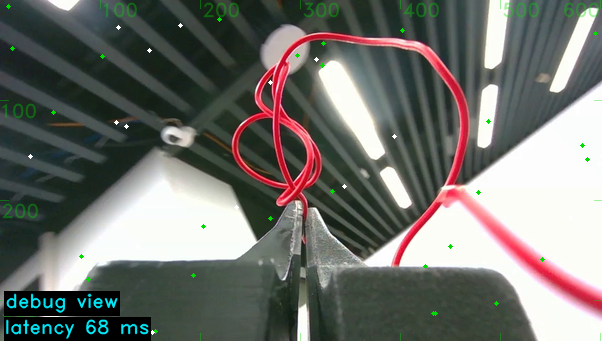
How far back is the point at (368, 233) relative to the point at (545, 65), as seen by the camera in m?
0.86 m.
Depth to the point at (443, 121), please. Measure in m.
2.75 m.
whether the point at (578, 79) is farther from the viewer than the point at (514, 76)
Yes.
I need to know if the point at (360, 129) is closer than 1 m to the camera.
No.
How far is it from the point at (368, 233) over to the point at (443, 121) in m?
1.64 m.
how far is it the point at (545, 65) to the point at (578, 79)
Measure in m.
0.87 m.
